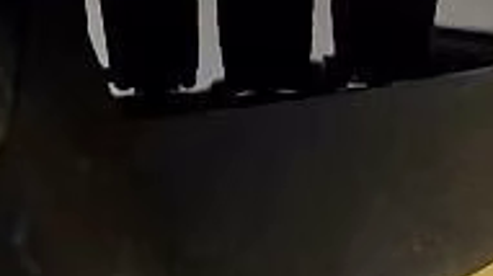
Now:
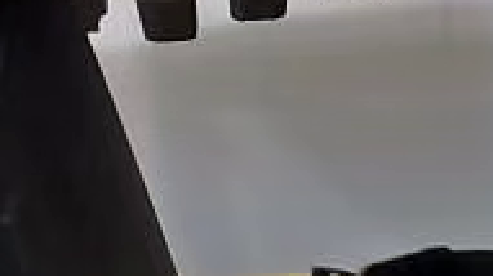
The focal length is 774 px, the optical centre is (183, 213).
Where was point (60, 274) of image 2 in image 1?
on the gripper
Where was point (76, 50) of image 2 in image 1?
on the gripper
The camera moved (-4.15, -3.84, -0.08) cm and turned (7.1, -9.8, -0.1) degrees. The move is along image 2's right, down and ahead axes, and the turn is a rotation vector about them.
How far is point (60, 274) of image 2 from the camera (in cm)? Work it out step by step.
In image 1: it moves with the camera, so can't triangulate
Depth by eye ≈ 6.2 cm
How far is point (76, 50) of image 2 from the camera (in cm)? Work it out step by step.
In image 1: it moves with the camera, so can't triangulate
Depth by eye ≈ 6.2 cm
